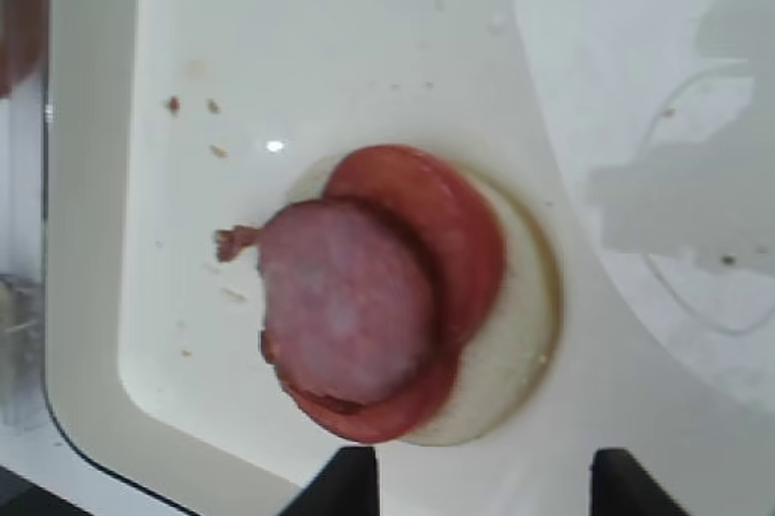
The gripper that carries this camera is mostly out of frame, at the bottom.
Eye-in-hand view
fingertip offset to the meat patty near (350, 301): 0.034 metres left, 0.006 metres up, 0.077 metres forward
